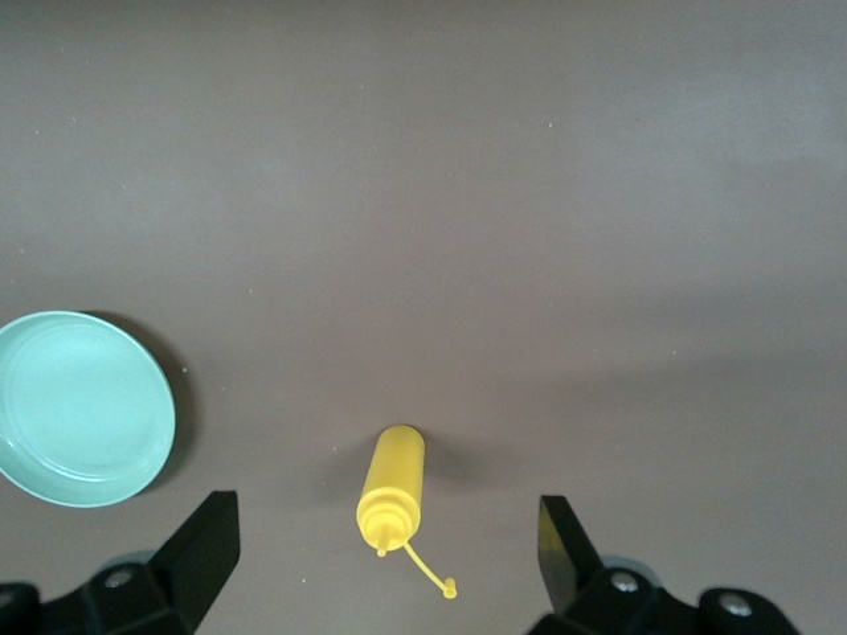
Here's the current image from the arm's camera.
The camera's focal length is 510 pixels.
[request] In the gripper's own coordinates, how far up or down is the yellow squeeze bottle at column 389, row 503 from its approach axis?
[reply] Down: 9.5 cm
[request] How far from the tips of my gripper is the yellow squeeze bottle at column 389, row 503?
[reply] About 21.6 cm
